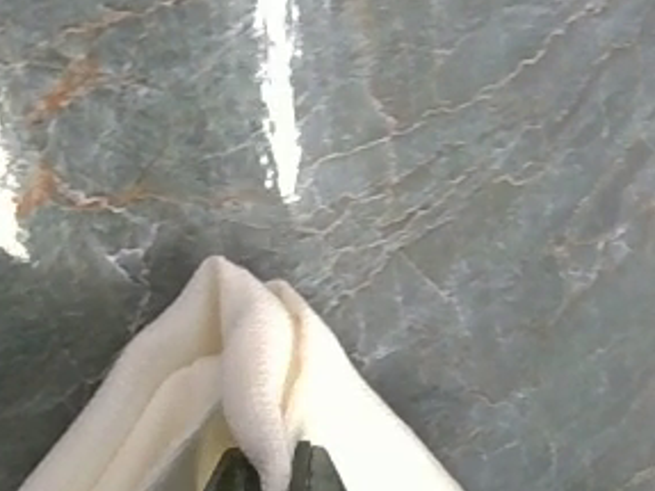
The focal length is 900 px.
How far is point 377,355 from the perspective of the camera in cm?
18.5

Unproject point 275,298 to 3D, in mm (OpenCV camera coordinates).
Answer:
(-9, 9, 149)

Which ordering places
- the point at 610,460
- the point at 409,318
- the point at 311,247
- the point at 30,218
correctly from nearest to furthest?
1. the point at 30,218
2. the point at 311,247
3. the point at 409,318
4. the point at 610,460

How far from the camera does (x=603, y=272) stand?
0.227 metres

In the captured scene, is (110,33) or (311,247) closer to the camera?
(110,33)

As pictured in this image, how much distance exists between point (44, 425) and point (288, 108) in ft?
0.220

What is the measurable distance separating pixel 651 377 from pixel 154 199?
0.171m

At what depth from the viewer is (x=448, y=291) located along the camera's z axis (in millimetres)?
194

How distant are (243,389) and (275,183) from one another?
0.136ft

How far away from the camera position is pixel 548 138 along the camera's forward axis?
20.0 cm

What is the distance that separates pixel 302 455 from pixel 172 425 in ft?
0.069

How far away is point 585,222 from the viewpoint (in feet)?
0.711

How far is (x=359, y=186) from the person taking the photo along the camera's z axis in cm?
17.1

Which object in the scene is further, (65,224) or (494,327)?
(494,327)

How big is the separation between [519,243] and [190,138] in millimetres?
88

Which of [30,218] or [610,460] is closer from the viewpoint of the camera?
[30,218]

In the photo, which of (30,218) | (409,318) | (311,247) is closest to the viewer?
(30,218)

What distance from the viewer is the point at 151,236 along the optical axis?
14.6 centimetres

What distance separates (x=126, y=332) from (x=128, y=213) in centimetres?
2.0

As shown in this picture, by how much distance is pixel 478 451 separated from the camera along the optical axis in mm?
216

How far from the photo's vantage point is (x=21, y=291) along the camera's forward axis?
135 millimetres

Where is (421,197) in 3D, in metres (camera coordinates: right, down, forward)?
(0.018, -0.009, 0.182)

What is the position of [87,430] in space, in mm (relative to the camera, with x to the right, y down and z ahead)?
(-39, 30, 142)
